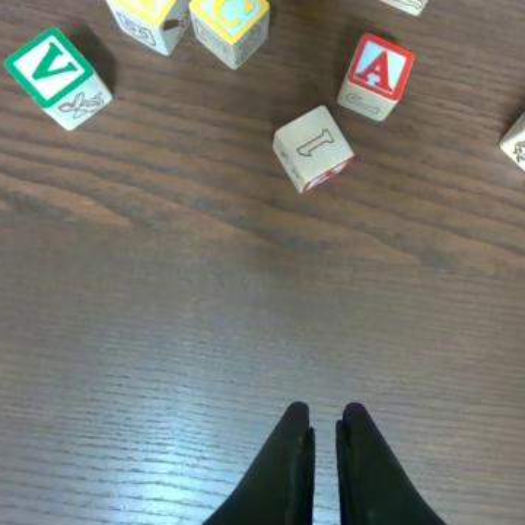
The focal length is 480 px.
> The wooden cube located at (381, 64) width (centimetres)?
Probably around 3.0 cm.
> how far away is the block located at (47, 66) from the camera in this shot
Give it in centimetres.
I'd estimate 21.9 cm.
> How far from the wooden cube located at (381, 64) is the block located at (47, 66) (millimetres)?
About 161 mm, straight-line.
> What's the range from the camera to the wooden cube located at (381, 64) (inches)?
I'd say 9.6 in.
